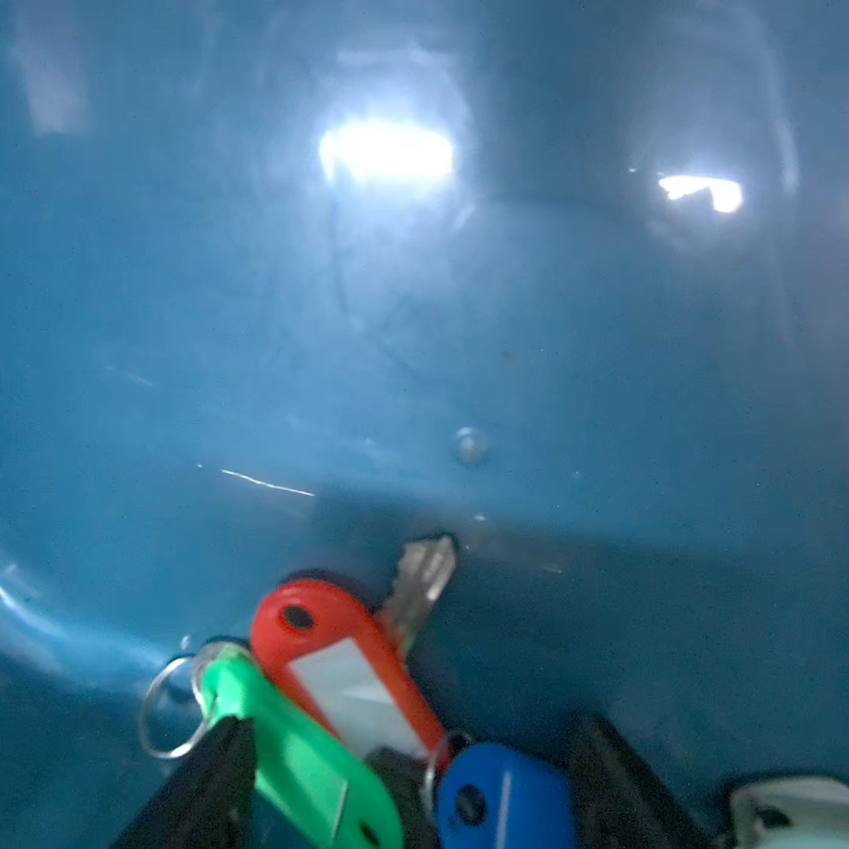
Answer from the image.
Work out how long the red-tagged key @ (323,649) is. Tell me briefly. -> around 4.1 centimetres
